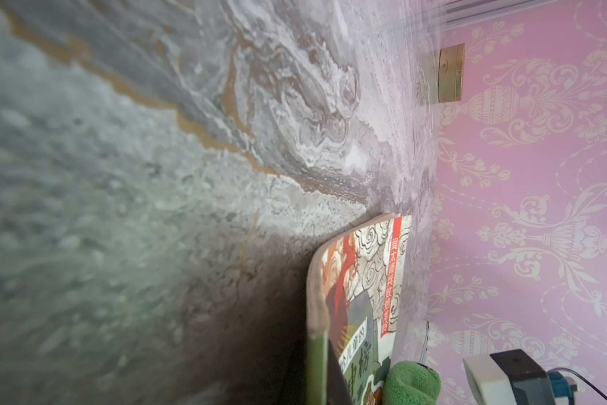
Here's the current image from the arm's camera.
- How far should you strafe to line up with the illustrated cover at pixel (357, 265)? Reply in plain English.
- Best guess: 26 mm right.
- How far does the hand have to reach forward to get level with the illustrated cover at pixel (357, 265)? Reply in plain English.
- It's 56 mm.
